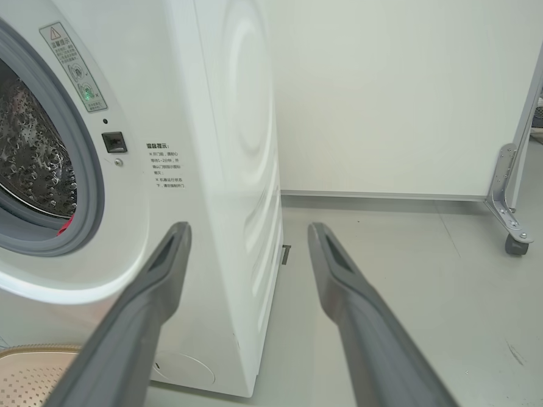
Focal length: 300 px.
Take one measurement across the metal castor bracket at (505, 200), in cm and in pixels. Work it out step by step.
True size ≈ 25.6 cm
Edge pixels: (498, 157), (514, 255)
Apparent size = √((514 − 498)² + (255 − 157)²) = 99 px
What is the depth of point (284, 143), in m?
0.876
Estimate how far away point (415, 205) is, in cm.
94.4
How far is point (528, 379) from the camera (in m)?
0.477
